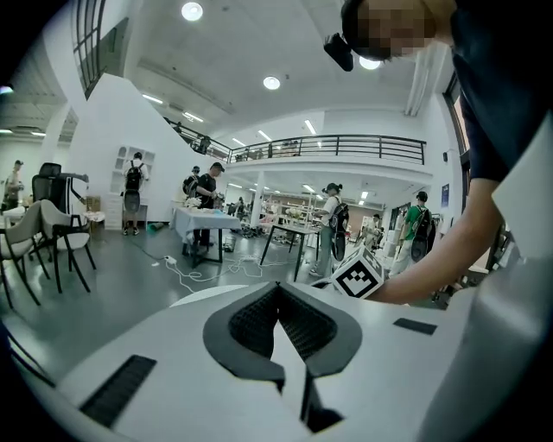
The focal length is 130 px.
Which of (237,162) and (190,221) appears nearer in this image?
(190,221)

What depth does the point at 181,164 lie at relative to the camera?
338.5 cm

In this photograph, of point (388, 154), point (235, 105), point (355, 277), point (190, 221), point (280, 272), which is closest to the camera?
point (355, 277)

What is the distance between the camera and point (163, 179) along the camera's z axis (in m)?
2.976

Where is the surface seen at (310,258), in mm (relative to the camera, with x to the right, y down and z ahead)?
(856, 1048, 3154)

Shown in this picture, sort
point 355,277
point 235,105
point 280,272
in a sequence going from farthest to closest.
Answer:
1. point 235,105
2. point 280,272
3. point 355,277

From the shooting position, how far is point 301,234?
73.75 inches

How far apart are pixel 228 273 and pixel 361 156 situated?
4.525m

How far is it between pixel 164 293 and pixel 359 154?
5.545m

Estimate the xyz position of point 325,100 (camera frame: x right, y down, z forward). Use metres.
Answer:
(1.933, -4.656, 3.980)

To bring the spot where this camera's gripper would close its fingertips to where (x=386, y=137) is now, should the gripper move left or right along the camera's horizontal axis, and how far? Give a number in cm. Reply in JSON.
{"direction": "right", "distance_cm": 355.0}

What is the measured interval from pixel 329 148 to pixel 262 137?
553.1 centimetres

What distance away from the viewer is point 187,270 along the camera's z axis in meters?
1.525

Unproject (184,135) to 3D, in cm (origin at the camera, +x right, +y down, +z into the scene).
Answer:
(-409.8, -362.2, 452.8)

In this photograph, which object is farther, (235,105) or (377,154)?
(235,105)

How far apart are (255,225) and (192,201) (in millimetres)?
3810

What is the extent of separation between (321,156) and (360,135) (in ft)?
5.267

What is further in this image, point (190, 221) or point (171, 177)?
point (171, 177)

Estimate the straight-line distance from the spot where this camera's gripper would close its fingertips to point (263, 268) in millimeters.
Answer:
2230

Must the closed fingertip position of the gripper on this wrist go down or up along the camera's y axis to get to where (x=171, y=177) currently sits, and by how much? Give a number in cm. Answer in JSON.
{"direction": "up", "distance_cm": 124.2}

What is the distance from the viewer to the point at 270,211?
18.843ft

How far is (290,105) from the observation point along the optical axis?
4698 mm

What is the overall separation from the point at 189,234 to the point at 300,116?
7.013 metres

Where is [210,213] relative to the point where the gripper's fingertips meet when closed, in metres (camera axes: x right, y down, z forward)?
(-0.985, -0.106, 1.692)

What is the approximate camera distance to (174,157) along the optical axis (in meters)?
3.134

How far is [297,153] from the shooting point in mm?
4868

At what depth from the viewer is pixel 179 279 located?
4.256 ft
